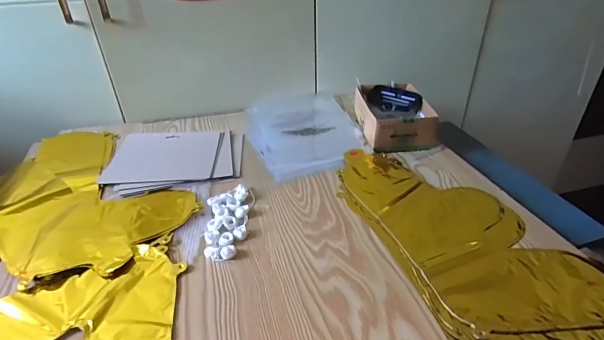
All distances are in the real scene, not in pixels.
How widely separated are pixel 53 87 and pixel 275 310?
1.014 m

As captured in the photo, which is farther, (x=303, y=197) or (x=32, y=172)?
(x=32, y=172)

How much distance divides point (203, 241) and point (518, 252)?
43.6 cm

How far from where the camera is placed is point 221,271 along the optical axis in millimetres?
489

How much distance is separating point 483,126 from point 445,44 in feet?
1.881

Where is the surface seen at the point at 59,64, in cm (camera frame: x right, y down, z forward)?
(-69.4, -30.1, 106.0)

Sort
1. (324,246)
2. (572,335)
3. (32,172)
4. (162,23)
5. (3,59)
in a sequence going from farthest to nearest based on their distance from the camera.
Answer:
(3,59)
(162,23)
(32,172)
(324,246)
(572,335)

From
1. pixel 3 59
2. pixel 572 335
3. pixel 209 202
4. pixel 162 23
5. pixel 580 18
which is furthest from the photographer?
pixel 580 18

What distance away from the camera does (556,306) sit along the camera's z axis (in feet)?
1.422

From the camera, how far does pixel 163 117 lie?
2.889 ft

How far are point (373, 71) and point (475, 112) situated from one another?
609mm

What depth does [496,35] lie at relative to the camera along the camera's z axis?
4.451 feet

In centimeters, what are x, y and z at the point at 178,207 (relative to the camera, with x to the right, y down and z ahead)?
(-19.8, 6.1, 59.5)

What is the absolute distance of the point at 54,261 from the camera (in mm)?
498

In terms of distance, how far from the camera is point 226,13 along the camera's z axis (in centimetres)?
82.8

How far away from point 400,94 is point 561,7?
912mm

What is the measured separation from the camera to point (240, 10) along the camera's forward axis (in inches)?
32.87

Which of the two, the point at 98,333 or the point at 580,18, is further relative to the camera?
the point at 580,18

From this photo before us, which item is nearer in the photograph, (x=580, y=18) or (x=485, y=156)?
(x=485, y=156)

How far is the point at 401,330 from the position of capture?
0.412 m

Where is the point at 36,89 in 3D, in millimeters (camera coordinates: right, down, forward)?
(-747, -228, 1043)

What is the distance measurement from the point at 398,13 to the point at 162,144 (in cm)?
71.7

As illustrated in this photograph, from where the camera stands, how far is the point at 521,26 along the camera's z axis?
52.73 inches
